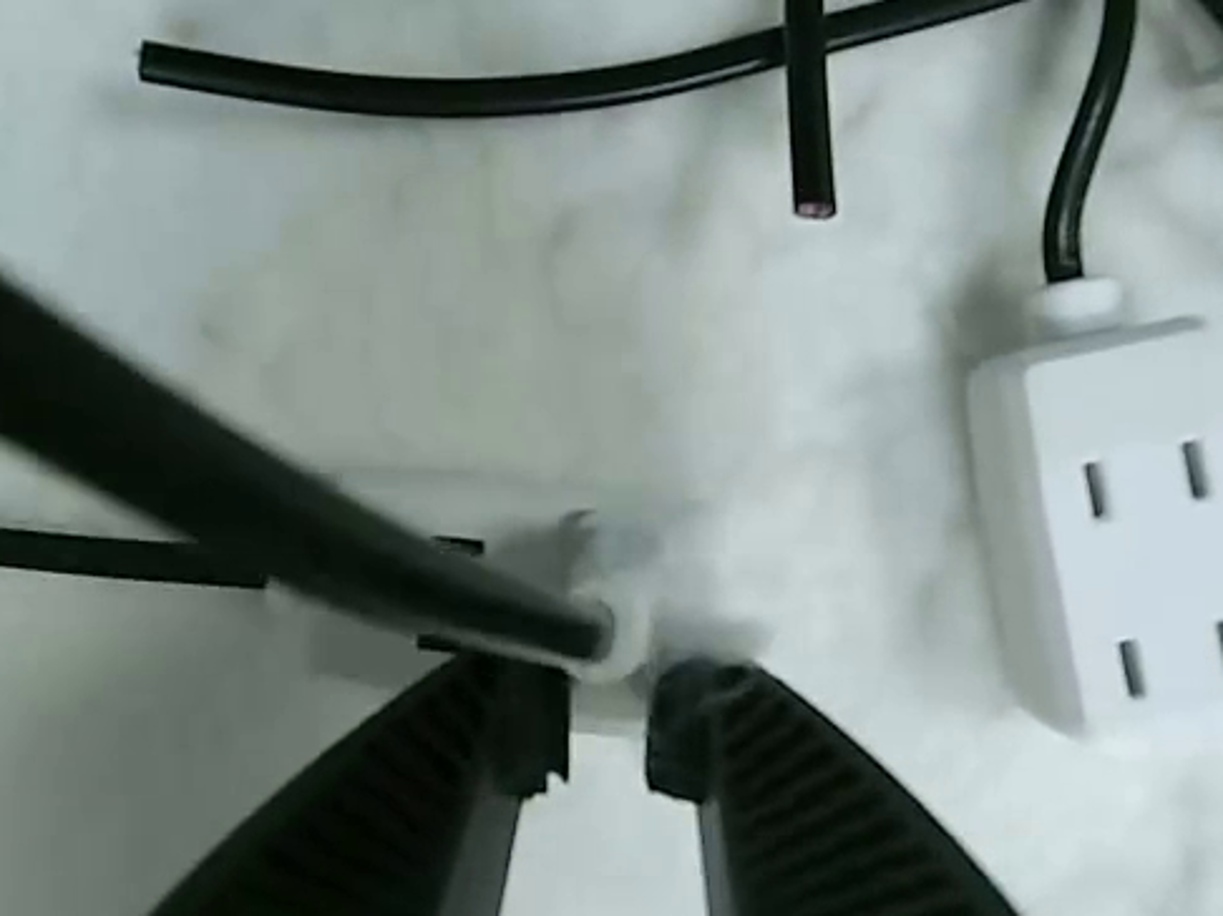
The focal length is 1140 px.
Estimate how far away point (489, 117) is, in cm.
16.1
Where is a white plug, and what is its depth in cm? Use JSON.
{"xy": [1136, 575], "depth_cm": 14.7}
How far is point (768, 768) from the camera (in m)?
0.111
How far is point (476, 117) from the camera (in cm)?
16.0
